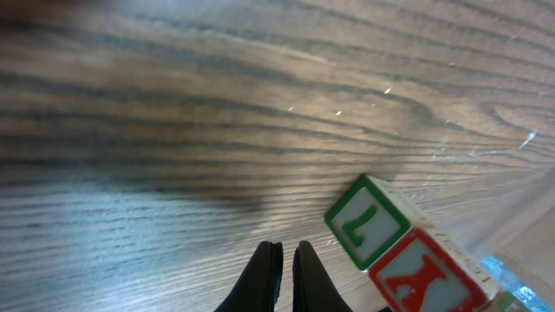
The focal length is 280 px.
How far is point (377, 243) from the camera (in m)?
0.11
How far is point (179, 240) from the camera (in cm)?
9.4
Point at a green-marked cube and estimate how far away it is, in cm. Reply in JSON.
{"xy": [375, 215], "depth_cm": 11.5}
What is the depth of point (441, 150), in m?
0.15
